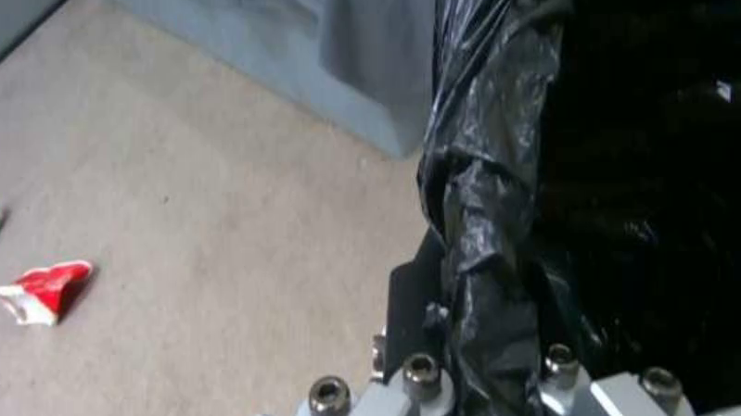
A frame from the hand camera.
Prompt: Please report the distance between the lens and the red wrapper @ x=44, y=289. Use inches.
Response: 28.1in.

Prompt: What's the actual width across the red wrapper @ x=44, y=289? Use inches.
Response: 3.5in.

